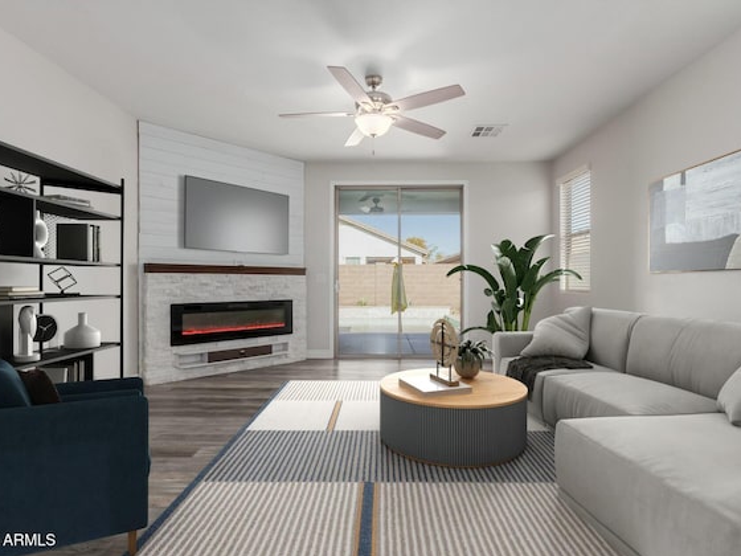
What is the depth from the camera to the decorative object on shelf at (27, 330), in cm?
259.8
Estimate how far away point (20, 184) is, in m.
2.848
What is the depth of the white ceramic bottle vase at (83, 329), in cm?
296.7
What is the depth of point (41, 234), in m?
2.613
